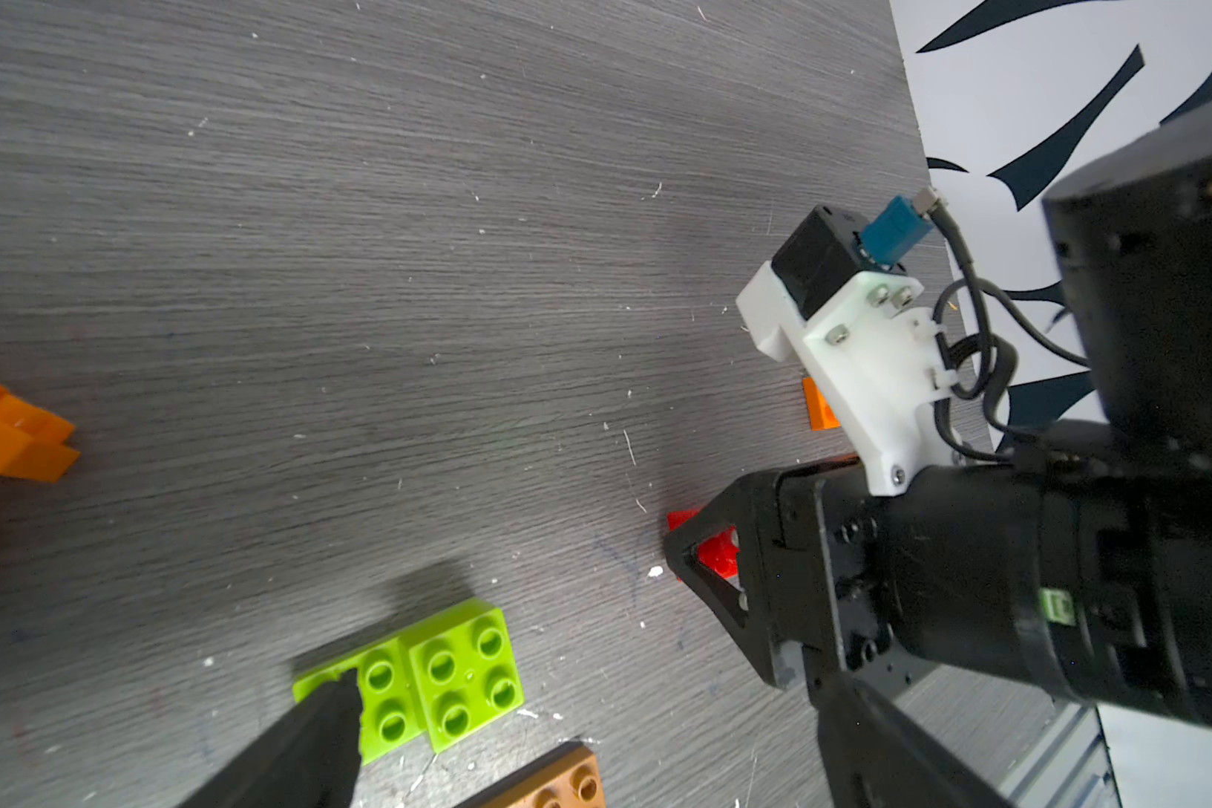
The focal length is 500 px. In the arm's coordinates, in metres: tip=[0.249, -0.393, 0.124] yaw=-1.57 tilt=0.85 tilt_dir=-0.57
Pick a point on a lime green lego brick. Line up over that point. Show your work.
Lime green lego brick: at (458, 644)
Going straight down, the gripper lands at: (456, 648)
Offset right in the image ≈ 0.001 m
Offset up in the image ≈ 0.001 m
Image right, in the arm's axes = (cos(yaw), sin(yaw)) = (cos(-1.57), sin(-1.57)) = (0.001, -1.000)
Image up, in the arm's axes = (-sin(yaw), cos(yaw)) = (1.000, 0.001)
Move = offset right · image right + offset up · image up = 0.001 · (0.001, -1.000) + 0.001 · (1.000, 0.001) = (0.001, -0.001) m
New position = tip + move = (0.249, -0.393) + (0.001, -0.001) = (0.250, -0.394) m
Length of the move = √(0.001² + (-0.001)²) = 0.001 m
Already lined up (within 0.02 m)? 0.001 < 0.02, so yes
